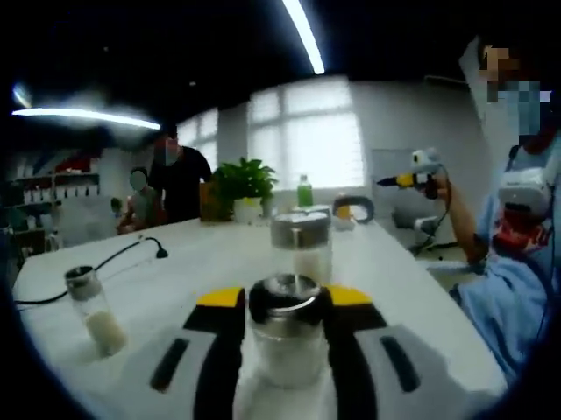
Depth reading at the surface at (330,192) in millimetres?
2461 mm.
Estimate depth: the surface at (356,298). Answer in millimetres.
93 mm.
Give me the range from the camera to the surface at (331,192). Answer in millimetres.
2458 mm.
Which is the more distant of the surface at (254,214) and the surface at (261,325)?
The surface at (254,214).
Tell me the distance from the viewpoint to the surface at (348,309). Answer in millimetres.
84 mm.
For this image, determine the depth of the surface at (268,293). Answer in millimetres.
93 mm.
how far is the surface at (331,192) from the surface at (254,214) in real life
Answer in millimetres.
1730 mm.
